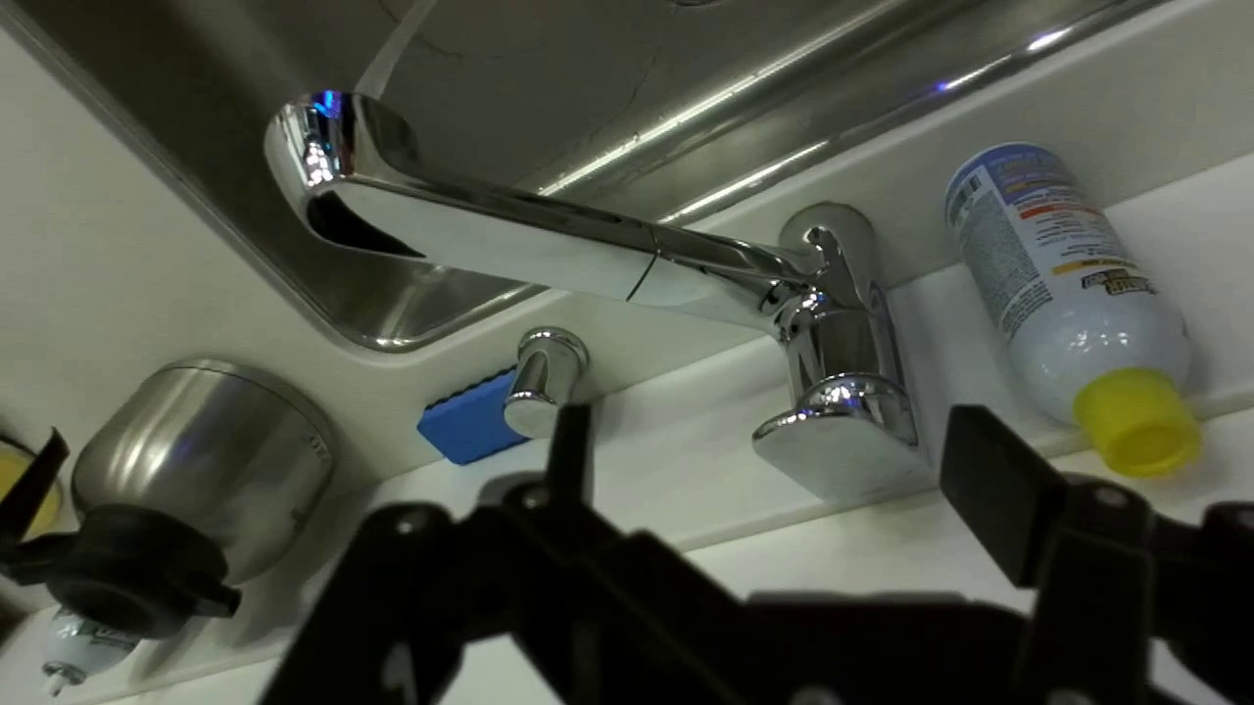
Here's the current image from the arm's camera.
> Which way should I push the pale spray bottle near (1069, 265) to get it closer to the chrome stub: left or right, from the camera's view?
left
> If the pale spray bottle near (1069, 265) were pushed toward the right edge of the photo, would it get horizontally farther from the chrome stub?
yes
> When handing tools across in bottom-to-top image order, which of the long spout or the chrome stub passes over last?
the long spout
> Is it correct to say that the long spout sits nearer to the camera than the chrome stub?
yes
